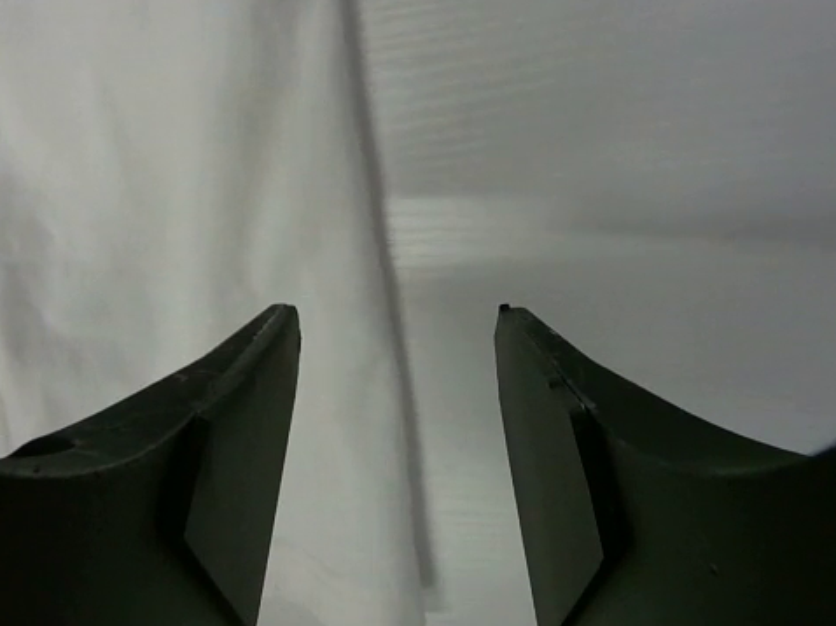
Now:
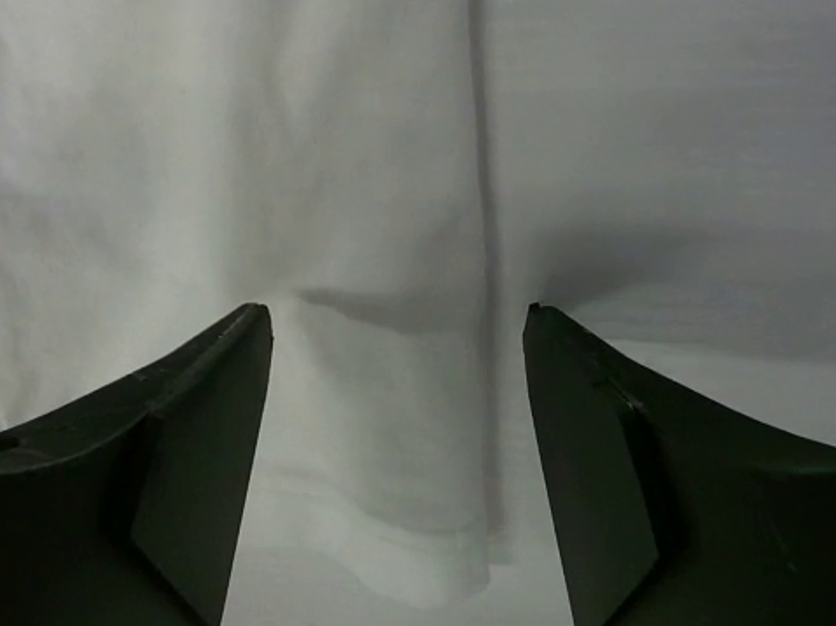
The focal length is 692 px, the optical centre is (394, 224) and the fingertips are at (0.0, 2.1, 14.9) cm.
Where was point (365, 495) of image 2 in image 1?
[327, 556]
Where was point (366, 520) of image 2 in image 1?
[327, 575]
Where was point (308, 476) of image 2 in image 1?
[284, 543]
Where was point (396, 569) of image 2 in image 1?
[352, 615]
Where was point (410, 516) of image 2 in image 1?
[361, 571]
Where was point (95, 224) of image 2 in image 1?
[117, 359]
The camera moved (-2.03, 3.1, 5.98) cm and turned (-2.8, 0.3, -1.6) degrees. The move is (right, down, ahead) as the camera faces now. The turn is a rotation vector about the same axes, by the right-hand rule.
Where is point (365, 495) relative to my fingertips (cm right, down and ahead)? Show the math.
Same point in image 1: (327, 556)
Lens distortion: small
Corrected for the turn = (327, 556) rotated by (2.8, -0.3, 1.6) degrees = (316, 514)
Parallax in x = 316 - 365 = -49 px
Pixels from centre = 316 - 394 = -78 px
Depth = (focal length * move right - pixels from centre * move ahead) / parallax = (692 * (-2.03) - (-78) * 5.98) / (-49) = (-1404.76 - (-466.44)) / (-49) = -938.32 / (-49) = 19.1 cm
Right of the camera = (x - centre x) * depth / focal length = (365 - 394) * 19.1 / 692 = -0.8 cm
Down from the camera = (y - centre y) * depth / focal length = (495 - 224) * 19.1 / 692 = 7.5 cm
Offset = (right, down, depth) - fingertips = (-0.8, 7.5, 19.1) - (0.0, 2.1, 14.9) = (-0.8, 5.4, 4.2) cm
If I closed now, would that point be between the fingertips? no
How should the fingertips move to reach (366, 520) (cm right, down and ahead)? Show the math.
Same point in image 1: (327, 575)
Lens distortion: small
Corrected for the turn = (327, 575) rotated by (2.8, -0.3, 1.6) degrees = (316, 532)
Parallax in x = 316 - 366 = -50 px
Pixels from centre = 316 - 394 = -78 px
Depth = (focal length * move right - pixels from centre * move ahead) / parallax = (692 * (-2.03) - (-78) * 5.98) / (-50) = (-1404.76 - (-466.44)) / (-50) = -938.32 / (-50) = 18.8 cm
Right of the camera = (x - centre x) * depth / focal length = (366 - 394) * 18.8 / 692 = -0.8 cm
Down from the camera = (y - centre y) * depth / focal length = (520 - 224) * 18.8 / 692 = 8.0 cm
Offset = (right, down, depth) - fingertips = (-0.8, 8.0, 18.8) - (0.0, 2.1, 14.9) = (-0.8, 5.9, 3.9) cm
If I closed now, would that point be between the fingertips? no
